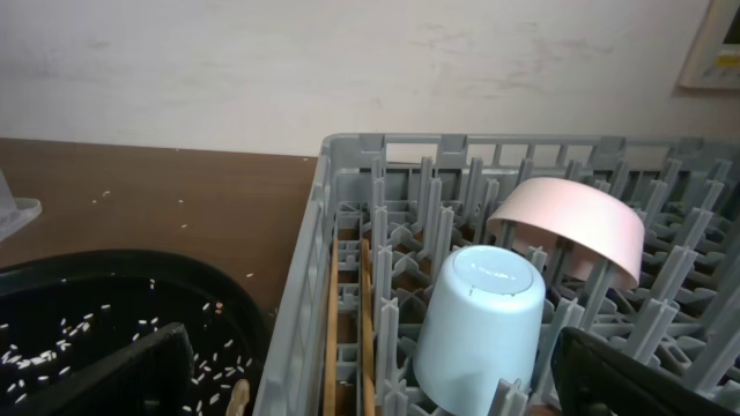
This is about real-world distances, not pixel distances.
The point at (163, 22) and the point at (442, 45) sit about 0.433 m from each other.
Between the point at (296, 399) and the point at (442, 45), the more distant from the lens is the point at (442, 45).
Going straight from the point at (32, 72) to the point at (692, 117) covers 1.071 m.
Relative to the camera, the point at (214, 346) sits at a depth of 0.299 m.
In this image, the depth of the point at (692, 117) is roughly 0.552 m.
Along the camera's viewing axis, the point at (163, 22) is 0.581 m out.
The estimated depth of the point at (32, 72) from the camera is 0.645 m.
